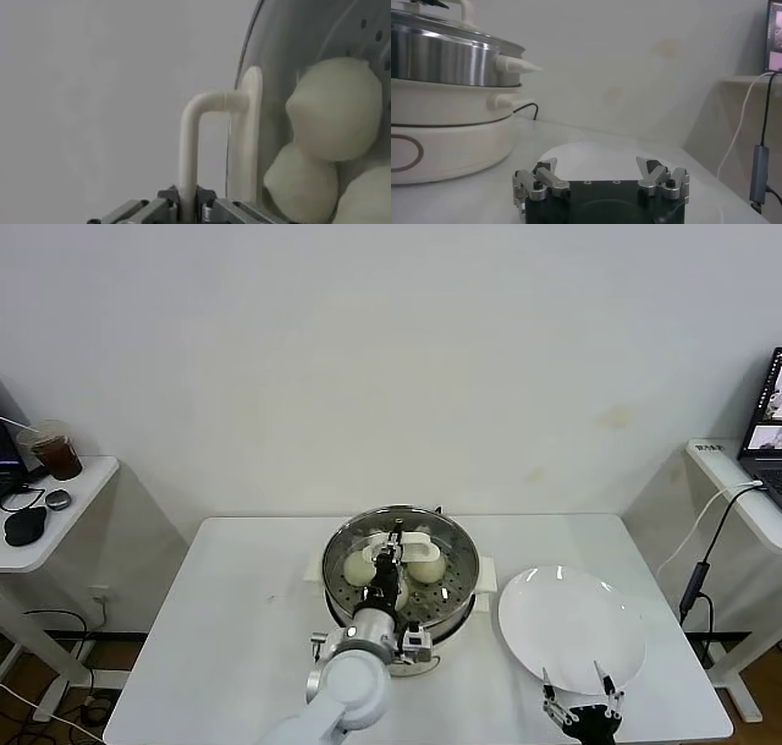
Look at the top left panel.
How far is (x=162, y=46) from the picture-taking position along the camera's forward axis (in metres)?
0.532

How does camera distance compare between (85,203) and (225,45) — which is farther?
(225,45)

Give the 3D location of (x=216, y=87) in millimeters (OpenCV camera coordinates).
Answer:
(35, -42, 538)

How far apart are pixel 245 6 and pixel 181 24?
12.3 centimetres

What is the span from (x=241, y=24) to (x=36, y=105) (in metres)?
0.383

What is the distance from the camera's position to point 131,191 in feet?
1.679

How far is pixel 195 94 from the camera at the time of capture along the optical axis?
0.535m

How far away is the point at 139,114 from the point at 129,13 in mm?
177

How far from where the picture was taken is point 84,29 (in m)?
0.518

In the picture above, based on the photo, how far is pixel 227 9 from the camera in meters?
0.552

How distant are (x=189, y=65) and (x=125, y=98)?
4.89 inches

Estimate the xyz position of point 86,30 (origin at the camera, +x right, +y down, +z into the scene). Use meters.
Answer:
(-0.189, -0.141, 0.518)

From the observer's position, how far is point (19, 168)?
48.9 cm

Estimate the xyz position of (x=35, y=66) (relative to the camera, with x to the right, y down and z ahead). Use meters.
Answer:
(-0.276, -0.078, 0.507)

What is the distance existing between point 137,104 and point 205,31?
0.176 m

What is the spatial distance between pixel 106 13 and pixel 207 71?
201 millimetres

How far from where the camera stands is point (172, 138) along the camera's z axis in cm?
52.8

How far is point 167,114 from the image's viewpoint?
52.9cm

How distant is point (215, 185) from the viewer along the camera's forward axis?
54.2cm
